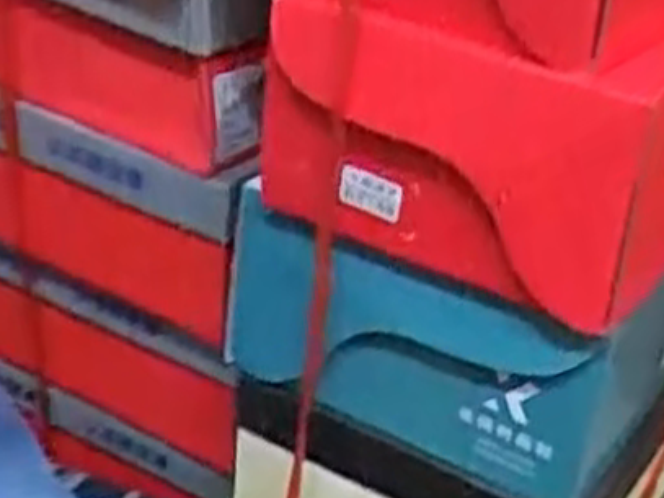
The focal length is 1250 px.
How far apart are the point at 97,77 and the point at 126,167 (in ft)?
0.18

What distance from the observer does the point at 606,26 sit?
0.51 meters

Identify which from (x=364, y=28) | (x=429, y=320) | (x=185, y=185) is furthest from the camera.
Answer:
(x=185, y=185)

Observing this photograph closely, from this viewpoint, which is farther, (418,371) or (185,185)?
(185,185)

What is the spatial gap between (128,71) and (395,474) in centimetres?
26.8

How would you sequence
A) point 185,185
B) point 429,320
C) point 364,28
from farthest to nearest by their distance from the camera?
point 185,185 → point 429,320 → point 364,28

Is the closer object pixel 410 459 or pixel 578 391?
pixel 578 391

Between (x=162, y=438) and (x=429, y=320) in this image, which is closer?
(x=429, y=320)

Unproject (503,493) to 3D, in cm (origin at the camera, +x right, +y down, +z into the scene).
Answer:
(8.7, 12.4, 62.9)

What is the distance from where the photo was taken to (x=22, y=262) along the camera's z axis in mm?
827

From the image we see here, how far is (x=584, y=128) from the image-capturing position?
1.697ft

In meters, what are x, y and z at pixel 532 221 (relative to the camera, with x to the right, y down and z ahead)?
(0.088, -0.012, 0.544)

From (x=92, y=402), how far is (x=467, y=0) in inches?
18.97

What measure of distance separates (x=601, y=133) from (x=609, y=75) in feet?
0.08

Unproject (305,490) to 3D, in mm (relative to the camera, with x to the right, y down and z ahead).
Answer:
(-15, 135, 699)

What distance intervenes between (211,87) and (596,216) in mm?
245

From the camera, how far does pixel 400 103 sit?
549 millimetres

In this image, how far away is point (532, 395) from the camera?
597mm

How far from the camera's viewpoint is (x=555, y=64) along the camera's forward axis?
0.51 meters

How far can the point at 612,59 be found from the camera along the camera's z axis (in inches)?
20.27

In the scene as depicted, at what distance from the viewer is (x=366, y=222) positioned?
23.47 inches

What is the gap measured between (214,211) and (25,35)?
15.3cm

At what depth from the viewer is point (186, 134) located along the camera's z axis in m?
0.72
